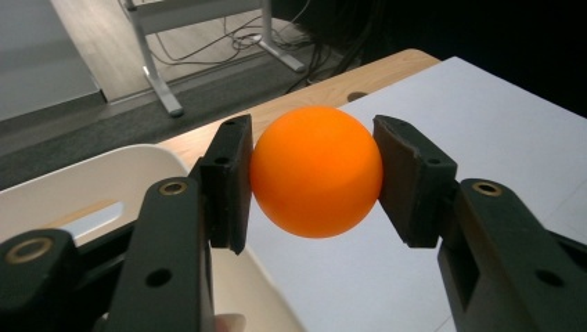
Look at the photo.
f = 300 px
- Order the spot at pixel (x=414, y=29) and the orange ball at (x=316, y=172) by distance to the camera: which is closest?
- In the depth comparison of the spot at pixel (x=414, y=29) and the orange ball at (x=316, y=172), the closer one is the orange ball at (x=316, y=172).
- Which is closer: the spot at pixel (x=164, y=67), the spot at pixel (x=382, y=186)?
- In the comparison between the spot at pixel (x=164, y=67) and the spot at pixel (x=382, y=186), the closer to the camera is the spot at pixel (x=382, y=186).
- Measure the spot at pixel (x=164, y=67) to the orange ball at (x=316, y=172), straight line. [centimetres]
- The spot at pixel (x=164, y=67) and the orange ball at (x=316, y=172) are 209.9cm apart.
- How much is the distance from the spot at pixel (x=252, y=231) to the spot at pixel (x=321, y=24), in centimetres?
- The real-world distance between the spot at pixel (x=252, y=231) and the spot at pixel (x=321, y=24) is approximately 188.3cm.
